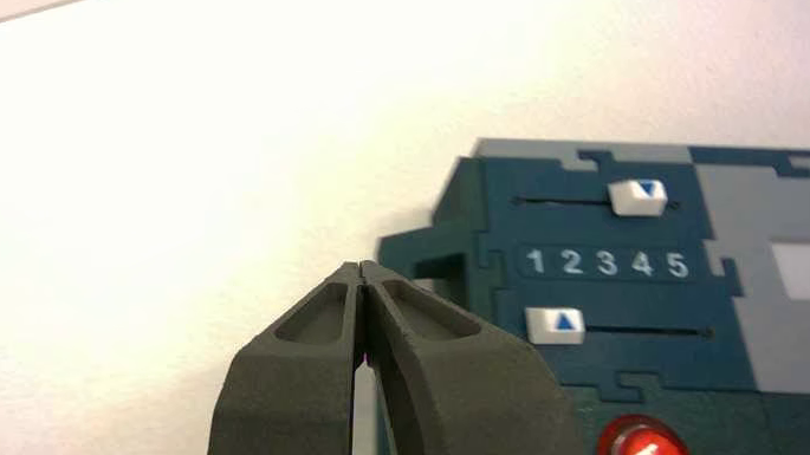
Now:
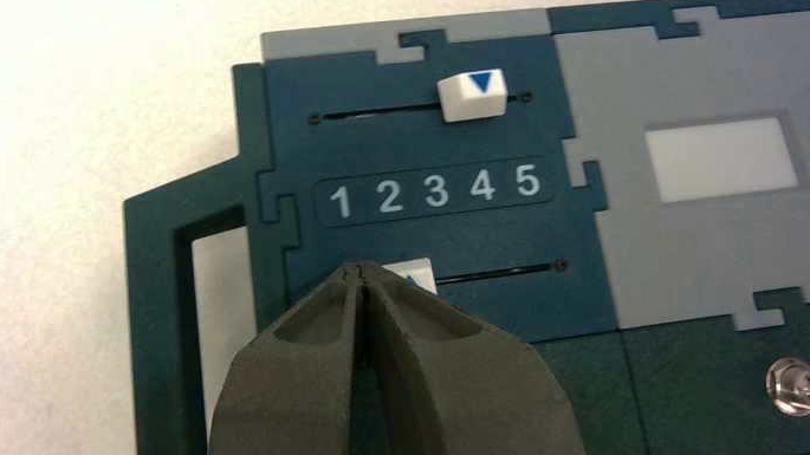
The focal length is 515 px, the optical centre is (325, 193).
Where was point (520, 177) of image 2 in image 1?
[672, 262]
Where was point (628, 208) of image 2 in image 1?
[761, 298]
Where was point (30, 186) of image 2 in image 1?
[250, 230]
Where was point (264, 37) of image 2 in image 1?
[481, 140]
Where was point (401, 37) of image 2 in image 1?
[579, 153]
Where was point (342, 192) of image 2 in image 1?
[536, 254]
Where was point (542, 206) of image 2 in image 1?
[688, 285]
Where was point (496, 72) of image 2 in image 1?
[657, 183]
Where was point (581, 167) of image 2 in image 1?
[719, 261]
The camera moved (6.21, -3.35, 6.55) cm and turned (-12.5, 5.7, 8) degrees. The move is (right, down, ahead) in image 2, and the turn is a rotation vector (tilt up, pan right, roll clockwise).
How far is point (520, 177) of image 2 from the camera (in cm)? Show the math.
In image 1: (672, 262)
Lens distortion: small
With the camera's turn undone = (672, 262) rotated by (12.5, -5.7, -8) degrees = (602, 106)
Shift in x = 602 - 520 = 82 px
Pixels from centre = 602 - 325 = 277 px
Depth = (focal length * move right - pixels from centre * move ahead) / shift = (515 * 6.21 - 277 * 6.55) / 82 = (3198.15 - 1814.35) / 82 = 1383.8 / 82 = 16.9 cm
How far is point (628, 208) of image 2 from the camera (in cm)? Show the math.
In image 1: (761, 298)
Lens distortion: small
With the camera's turn undone = (761, 298) rotated by (12.5, -5.7, -8) degrees = (679, 128)
Shift in y = 128 - 208 = -80 px
Pixels from centre = 128 - 193 = -65 px
Depth = (focal length * move down - pixels from centre * move ahead) / shift = (515 * (-3.35) - (-65) * 6.55) / (-80) = (-1725.25 - (-425.75)) / (-80) = -1299.5 / (-80) = 16.2 cm
